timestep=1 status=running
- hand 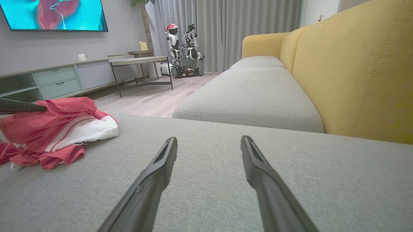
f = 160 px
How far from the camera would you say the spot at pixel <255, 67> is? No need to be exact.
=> 4 feet
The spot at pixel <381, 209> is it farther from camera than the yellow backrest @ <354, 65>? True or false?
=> false
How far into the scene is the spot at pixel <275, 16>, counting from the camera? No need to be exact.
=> 10 feet
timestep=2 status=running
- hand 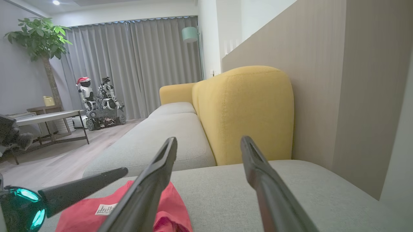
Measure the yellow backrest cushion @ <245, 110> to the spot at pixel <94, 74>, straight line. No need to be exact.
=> 13 feet
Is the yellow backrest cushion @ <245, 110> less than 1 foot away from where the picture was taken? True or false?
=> false
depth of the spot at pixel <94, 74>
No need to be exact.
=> 11 feet
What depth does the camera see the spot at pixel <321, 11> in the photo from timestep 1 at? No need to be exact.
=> 5 feet
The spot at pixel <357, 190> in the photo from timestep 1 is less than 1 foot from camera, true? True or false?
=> true
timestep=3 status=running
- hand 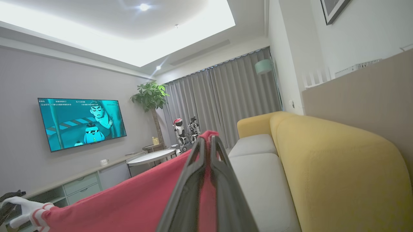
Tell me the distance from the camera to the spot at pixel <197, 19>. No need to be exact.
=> 9 feet
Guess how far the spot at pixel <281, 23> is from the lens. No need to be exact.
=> 6 feet
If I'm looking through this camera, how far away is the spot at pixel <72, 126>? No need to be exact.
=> 8 feet
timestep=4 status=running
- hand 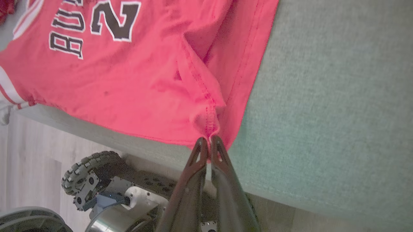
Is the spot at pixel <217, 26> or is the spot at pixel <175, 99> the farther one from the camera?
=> the spot at pixel <175, 99>
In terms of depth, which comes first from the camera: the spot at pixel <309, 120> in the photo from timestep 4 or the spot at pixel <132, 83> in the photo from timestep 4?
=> the spot at pixel <309, 120> in the photo from timestep 4
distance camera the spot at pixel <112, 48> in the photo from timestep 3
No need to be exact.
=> 10 feet
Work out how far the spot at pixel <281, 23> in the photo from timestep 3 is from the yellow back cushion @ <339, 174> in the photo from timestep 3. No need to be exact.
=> 6 feet
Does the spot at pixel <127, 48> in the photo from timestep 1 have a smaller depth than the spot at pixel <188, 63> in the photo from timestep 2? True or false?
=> true
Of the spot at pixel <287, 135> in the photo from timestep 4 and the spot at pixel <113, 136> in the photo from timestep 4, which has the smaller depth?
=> the spot at pixel <287, 135> in the photo from timestep 4
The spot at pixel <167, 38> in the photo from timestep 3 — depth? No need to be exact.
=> 10 feet
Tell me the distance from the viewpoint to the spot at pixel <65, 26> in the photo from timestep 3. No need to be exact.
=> 7 feet
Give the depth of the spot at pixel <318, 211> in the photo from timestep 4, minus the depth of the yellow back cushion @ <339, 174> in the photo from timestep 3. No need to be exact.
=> -1 foot
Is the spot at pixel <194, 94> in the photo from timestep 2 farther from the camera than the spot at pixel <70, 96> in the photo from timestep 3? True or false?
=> false
